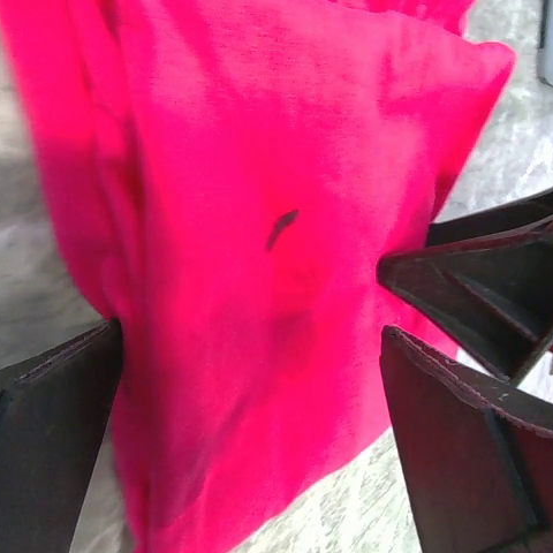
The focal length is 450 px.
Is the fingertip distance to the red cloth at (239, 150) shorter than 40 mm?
no

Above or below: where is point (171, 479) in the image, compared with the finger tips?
below

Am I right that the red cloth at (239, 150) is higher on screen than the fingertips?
yes

